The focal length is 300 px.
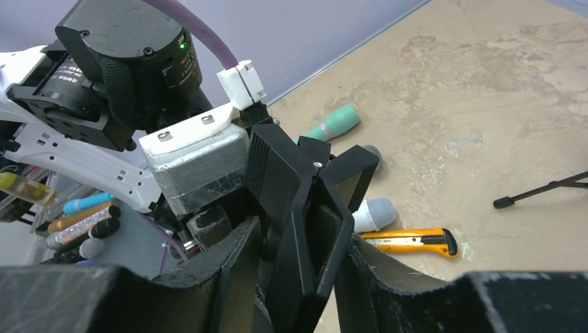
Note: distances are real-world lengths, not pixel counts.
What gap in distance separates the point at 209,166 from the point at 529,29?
0.62 meters

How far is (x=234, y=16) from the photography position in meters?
0.64

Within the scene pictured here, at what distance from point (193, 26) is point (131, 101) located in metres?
0.08

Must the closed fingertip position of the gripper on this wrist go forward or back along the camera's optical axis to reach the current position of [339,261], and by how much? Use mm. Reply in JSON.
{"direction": "back", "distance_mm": 58}

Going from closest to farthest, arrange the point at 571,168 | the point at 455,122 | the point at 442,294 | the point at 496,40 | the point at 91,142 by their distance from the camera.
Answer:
1. the point at 442,294
2. the point at 91,142
3. the point at 571,168
4. the point at 455,122
5. the point at 496,40

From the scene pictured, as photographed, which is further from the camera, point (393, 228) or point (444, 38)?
point (444, 38)

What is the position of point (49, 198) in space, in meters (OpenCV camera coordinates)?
(-0.960, 0.105, 1.142)

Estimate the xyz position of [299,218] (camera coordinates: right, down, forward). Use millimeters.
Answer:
(0, 15, 94)

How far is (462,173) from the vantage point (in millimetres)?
440

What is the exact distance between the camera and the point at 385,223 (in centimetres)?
43.1

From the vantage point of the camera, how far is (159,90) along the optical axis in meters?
0.18

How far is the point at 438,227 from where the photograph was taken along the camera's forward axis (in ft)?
1.33

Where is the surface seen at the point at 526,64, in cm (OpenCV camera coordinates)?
(36.4, -16.9, 47.6)

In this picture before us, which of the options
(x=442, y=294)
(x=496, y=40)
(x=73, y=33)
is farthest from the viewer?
(x=496, y=40)

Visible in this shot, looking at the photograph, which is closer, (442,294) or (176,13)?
(442,294)

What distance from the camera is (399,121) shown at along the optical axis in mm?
537

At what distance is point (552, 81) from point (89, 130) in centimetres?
58.8

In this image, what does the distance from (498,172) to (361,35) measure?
0.48 m

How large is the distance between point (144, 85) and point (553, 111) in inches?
20.35

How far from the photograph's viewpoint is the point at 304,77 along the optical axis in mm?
785

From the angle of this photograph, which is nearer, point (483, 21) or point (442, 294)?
point (442, 294)

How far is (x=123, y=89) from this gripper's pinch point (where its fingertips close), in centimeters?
12.5

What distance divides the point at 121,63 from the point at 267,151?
10.2cm

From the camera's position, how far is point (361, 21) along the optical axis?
0.71m

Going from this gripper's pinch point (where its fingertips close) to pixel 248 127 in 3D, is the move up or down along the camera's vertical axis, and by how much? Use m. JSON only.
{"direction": "up", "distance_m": 0.045}

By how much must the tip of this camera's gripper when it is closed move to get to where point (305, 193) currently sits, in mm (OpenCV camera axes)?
(4, -19, -52)

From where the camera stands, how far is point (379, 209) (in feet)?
1.40
